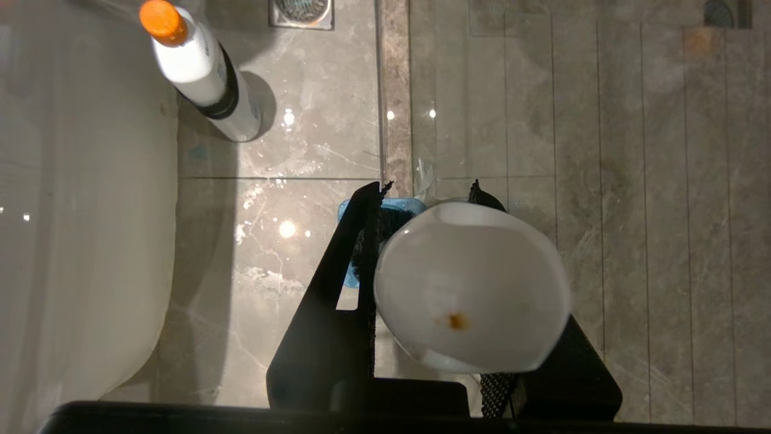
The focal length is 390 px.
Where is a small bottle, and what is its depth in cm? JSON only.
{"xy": [196, 67], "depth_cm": 36.5}
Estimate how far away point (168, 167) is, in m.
0.543
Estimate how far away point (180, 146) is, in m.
0.577
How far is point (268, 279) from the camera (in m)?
0.588
